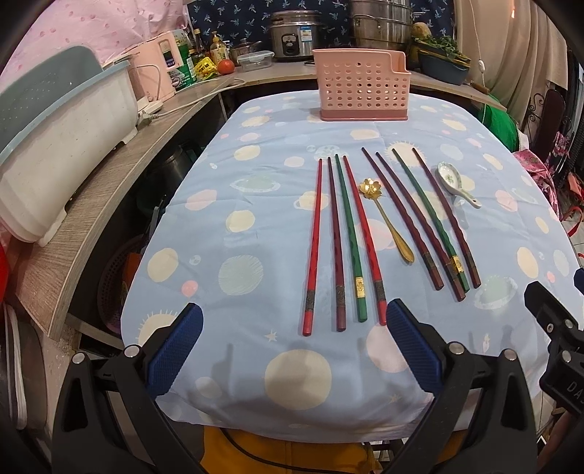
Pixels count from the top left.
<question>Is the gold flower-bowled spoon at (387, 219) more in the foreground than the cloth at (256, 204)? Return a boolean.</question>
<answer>True</answer>
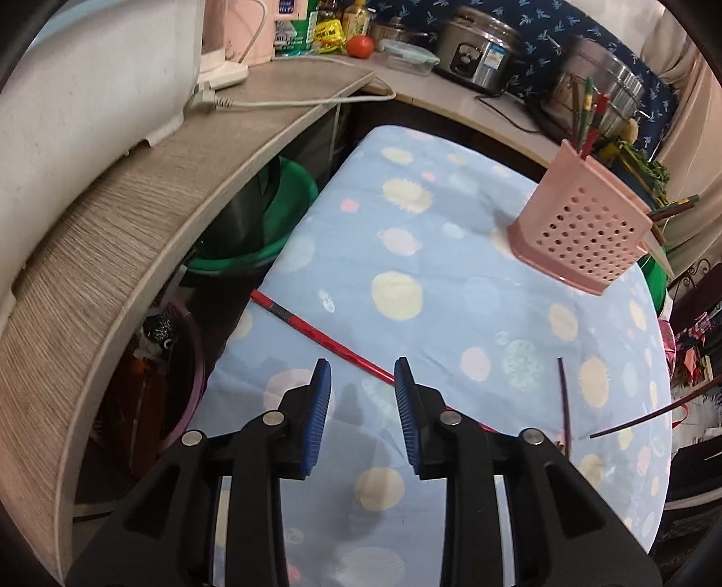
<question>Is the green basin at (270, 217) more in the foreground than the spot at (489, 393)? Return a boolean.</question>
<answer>False</answer>
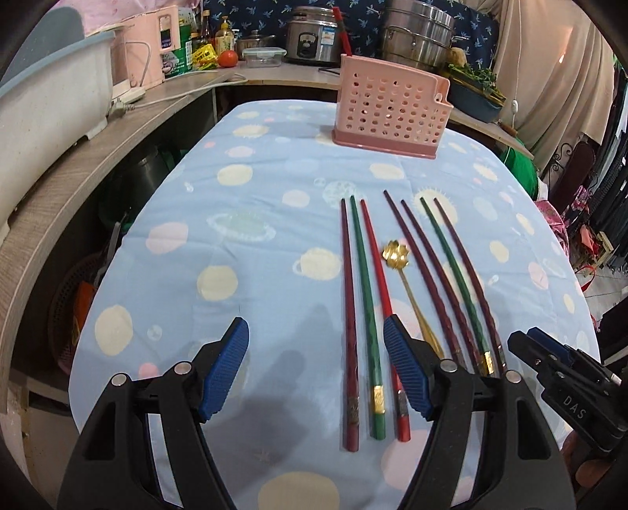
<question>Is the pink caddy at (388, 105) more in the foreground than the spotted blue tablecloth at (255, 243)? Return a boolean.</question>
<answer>False</answer>
